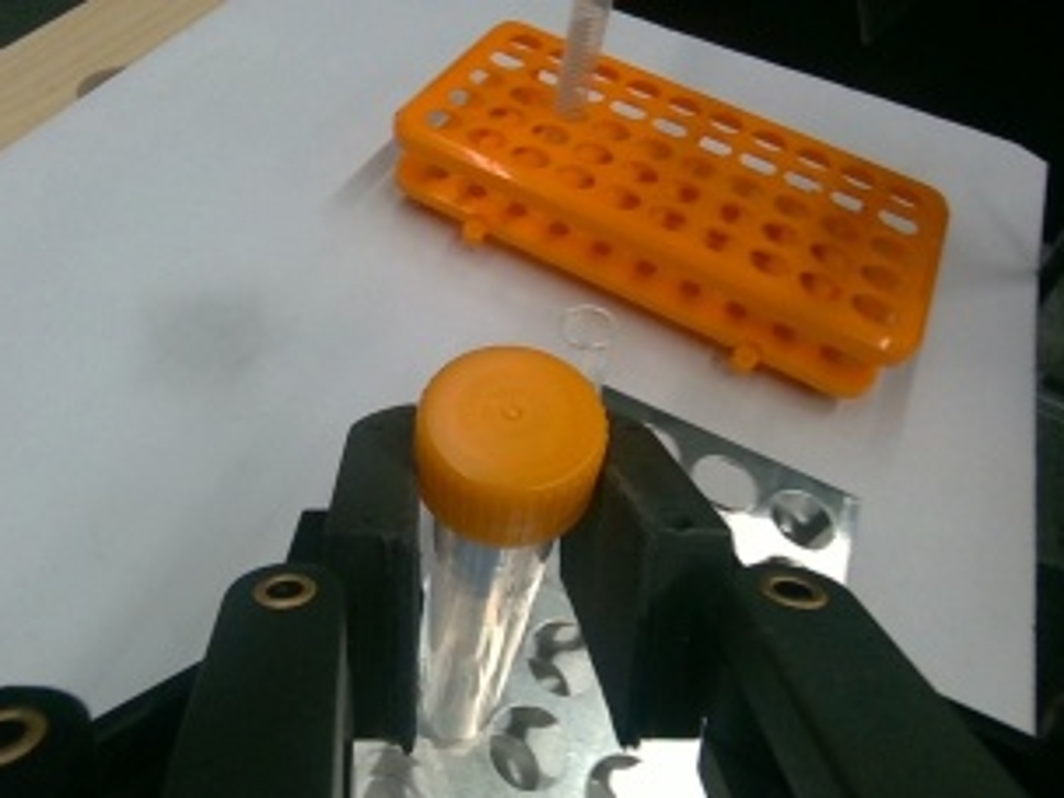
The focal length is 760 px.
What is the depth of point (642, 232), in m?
0.32
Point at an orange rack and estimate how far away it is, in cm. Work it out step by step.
Pixel: (729, 222)
Edges: (410, 103), (925, 315)
Apparent span = sqrt((925 - 410)^2 + (315 - 103)^2) = 557 px
Actual span ≈ 24.0 cm
Depth = focal length * actual span / apparent span = 760 * 24.0 / 557 = 32.7 cm
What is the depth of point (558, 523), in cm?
8.7
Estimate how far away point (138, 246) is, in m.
0.35
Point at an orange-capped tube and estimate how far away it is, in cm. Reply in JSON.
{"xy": [512, 425], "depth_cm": 8.7}
